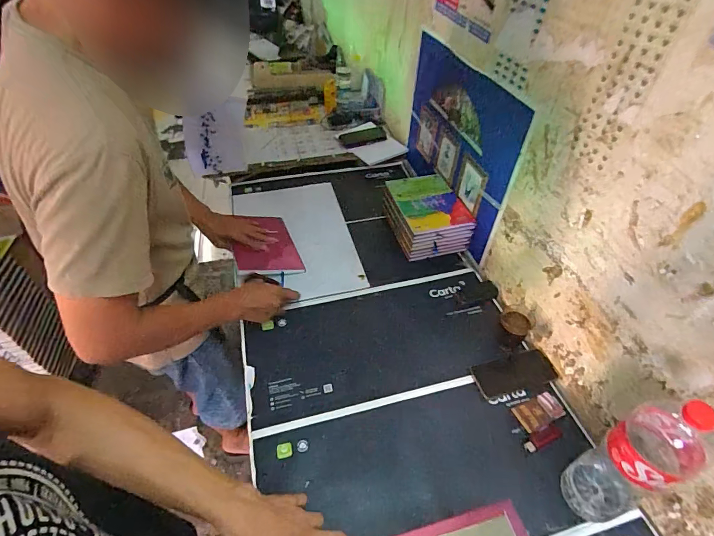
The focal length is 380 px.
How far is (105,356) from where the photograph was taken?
576 millimetres

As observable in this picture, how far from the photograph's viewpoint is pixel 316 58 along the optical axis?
8.337 feet

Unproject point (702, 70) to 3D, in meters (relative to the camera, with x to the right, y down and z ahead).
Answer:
(0.429, -0.246, 0.469)

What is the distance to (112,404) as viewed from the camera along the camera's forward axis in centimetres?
41.2

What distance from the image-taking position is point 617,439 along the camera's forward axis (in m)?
0.509

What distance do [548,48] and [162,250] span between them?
842 millimetres

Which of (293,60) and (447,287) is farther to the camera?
(293,60)

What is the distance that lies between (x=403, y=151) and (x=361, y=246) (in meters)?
0.476

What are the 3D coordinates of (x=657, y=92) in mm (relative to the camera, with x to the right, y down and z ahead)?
(419, -244, 525)

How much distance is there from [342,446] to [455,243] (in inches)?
24.27

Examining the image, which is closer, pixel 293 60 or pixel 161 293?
pixel 161 293

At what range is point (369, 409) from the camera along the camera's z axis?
2.466ft

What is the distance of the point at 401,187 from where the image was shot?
1174 millimetres

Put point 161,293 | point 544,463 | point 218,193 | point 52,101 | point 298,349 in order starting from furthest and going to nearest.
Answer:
point 218,193, point 298,349, point 161,293, point 544,463, point 52,101

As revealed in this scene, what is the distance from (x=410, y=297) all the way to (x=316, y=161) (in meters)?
0.707

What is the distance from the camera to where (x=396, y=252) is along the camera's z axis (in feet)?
3.763

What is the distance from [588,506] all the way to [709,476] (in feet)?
0.571

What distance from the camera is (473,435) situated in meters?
0.727

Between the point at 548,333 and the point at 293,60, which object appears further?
the point at 293,60

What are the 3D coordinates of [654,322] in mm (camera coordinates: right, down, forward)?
(456, 83, 578)

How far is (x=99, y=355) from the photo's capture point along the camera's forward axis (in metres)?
0.570

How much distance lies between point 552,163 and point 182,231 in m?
0.758

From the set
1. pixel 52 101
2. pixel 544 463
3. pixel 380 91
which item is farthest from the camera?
pixel 380 91
